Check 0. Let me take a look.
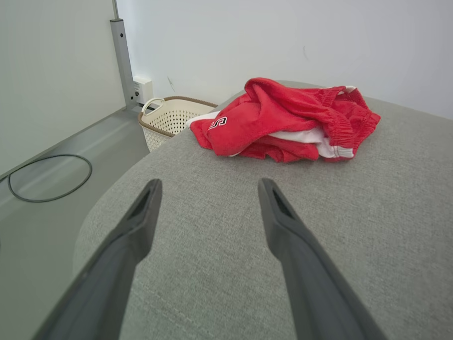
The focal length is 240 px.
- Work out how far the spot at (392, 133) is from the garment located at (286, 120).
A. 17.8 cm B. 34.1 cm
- A.
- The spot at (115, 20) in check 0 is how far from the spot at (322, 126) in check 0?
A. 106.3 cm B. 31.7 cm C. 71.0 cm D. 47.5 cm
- C.
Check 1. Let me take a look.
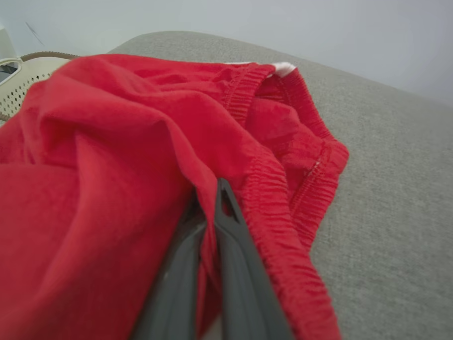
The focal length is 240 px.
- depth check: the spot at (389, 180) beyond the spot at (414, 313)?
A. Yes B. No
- A.
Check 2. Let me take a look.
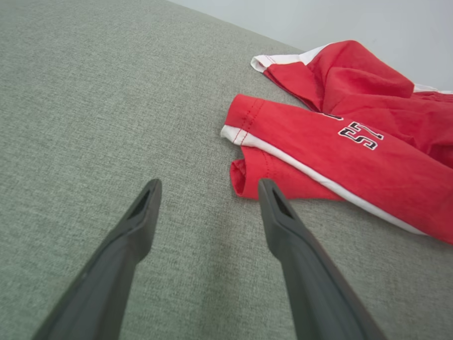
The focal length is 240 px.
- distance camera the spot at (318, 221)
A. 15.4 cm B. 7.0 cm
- A.
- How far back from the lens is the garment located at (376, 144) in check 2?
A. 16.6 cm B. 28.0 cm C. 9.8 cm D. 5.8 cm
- A.
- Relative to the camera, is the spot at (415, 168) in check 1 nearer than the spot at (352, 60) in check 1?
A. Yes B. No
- A.
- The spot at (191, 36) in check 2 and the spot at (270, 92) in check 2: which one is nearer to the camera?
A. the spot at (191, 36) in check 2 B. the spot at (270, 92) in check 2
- B.
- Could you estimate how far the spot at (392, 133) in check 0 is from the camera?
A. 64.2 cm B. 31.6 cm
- B.
